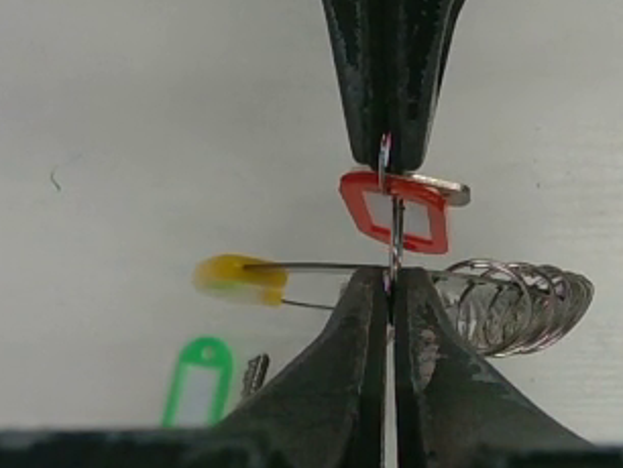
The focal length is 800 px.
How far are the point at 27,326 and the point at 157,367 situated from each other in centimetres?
5.8

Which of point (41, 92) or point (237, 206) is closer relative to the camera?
point (237, 206)

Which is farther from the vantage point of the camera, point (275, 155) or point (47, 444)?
point (275, 155)

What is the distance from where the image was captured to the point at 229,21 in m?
0.340

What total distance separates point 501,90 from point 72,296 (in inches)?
7.53

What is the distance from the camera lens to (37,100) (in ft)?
1.164

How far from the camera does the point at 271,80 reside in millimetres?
331

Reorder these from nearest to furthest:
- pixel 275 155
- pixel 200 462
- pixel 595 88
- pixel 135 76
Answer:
pixel 200 462 → pixel 595 88 → pixel 275 155 → pixel 135 76

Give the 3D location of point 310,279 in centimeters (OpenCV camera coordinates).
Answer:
(0.0, 1.7, 31.3)

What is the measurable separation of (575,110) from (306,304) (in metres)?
0.129

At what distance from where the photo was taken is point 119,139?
1.123 ft

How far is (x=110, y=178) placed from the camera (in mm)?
340

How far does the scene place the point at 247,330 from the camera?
31.5 centimetres

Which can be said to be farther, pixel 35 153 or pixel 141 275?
pixel 35 153

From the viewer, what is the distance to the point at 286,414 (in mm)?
84

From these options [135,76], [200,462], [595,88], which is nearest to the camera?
[200,462]

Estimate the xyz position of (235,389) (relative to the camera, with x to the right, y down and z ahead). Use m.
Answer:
(-0.028, 0.059, 0.312)

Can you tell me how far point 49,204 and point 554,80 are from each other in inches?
8.41

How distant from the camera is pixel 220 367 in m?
0.315

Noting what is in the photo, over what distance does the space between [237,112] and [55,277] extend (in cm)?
9.9

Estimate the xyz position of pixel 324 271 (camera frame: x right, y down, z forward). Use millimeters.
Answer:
(6, 14, 311)

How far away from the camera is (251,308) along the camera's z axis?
31.6cm
